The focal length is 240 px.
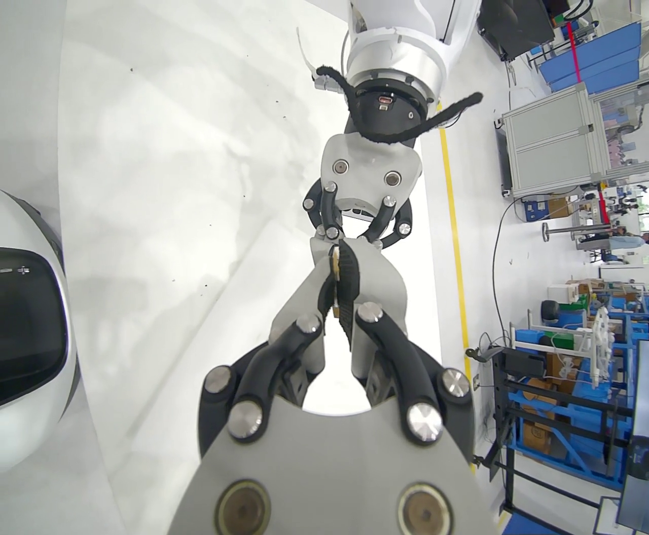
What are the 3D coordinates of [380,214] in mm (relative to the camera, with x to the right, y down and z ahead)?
(34, -29, 163)

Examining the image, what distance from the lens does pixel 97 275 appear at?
0.231m

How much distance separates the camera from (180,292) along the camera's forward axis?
27.3cm

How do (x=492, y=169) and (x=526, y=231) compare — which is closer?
(x=492, y=169)

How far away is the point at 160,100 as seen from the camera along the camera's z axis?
0.265 m

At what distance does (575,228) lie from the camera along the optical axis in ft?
12.053

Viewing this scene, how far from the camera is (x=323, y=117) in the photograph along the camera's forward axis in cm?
39.9

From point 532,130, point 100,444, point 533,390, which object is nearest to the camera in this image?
point 100,444

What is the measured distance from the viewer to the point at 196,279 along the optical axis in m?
0.284

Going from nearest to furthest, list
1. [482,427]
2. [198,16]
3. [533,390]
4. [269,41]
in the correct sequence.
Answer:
[198,16] → [269,41] → [533,390] → [482,427]

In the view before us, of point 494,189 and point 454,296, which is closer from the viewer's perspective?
point 454,296

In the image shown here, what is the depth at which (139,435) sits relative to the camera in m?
0.238

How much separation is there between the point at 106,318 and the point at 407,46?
1.189 ft

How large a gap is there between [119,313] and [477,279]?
2524mm

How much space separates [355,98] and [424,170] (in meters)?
1.842

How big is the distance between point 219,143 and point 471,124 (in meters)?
2.813

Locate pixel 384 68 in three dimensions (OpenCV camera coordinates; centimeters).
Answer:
(3.6, -12.7, 15.5)

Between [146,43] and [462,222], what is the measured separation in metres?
2.296

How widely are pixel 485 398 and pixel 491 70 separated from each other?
3.790m

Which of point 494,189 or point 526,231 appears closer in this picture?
point 494,189

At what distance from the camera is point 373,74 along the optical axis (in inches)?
6.31

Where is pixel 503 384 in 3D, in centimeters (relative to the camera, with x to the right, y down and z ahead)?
(150.2, 110.2, 201.5)

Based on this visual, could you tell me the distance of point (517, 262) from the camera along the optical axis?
2860mm
